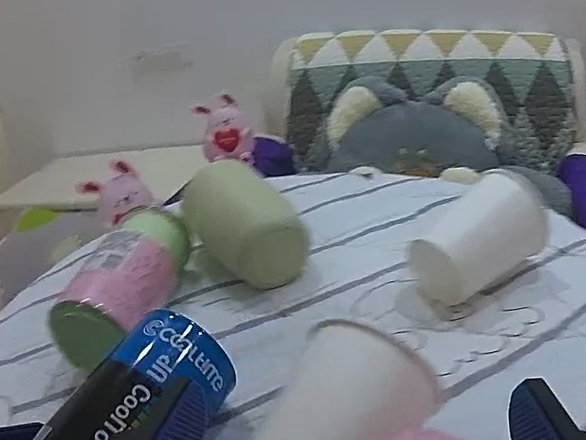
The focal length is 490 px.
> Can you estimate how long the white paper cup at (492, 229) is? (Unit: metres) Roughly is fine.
0.11 m
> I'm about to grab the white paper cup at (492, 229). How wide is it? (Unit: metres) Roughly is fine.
0.06 m
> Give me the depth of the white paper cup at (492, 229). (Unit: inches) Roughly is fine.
12 in
